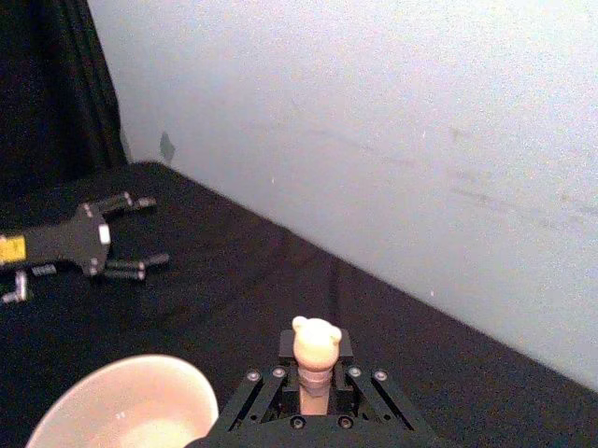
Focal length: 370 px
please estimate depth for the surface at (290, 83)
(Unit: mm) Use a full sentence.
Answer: The z-distance from the camera to the surface at (290, 83) is 492 millimeters.
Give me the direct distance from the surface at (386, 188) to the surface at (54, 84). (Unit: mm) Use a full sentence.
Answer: The straight-line distance between the surface at (386, 188) and the surface at (54, 84) is 797 millimeters.
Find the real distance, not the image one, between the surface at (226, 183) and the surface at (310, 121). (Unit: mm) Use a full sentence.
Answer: From the surface at (226, 183) to the surface at (310, 121) it is 260 millimeters.
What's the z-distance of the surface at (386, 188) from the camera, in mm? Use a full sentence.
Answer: The camera is separated from the surface at (386, 188) by 453 millimeters.
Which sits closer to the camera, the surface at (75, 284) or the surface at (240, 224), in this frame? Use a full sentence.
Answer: Comparing the surface at (75, 284) and the surface at (240, 224), the smaller distance from the camera belongs to the surface at (75, 284).
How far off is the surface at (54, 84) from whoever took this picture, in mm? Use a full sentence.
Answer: The depth of the surface at (54, 84) is 819 millimeters.
